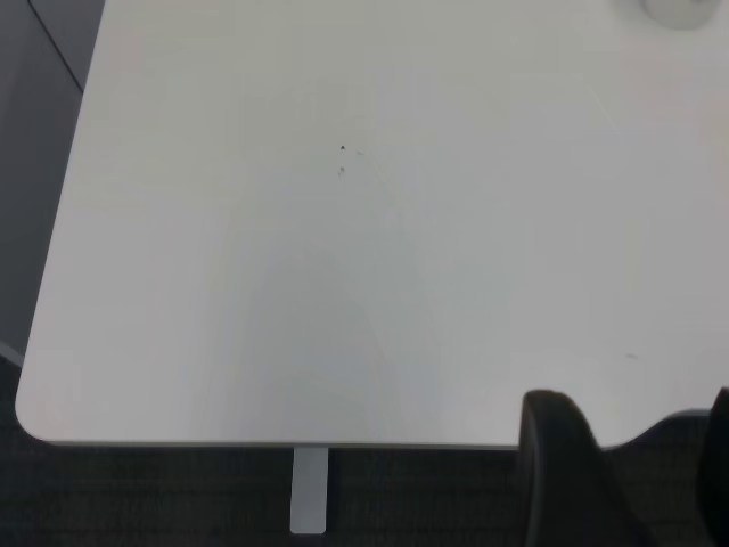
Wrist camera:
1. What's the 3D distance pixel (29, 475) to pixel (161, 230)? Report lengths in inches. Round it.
about 41 in
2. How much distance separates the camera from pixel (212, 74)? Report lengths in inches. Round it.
about 23 in
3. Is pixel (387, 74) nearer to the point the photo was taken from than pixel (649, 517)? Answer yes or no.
yes
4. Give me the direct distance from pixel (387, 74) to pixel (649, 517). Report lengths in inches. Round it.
about 42 in
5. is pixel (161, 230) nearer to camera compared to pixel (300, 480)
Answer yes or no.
yes
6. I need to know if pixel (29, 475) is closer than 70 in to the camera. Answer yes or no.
yes
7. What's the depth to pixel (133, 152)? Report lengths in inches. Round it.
about 22 in
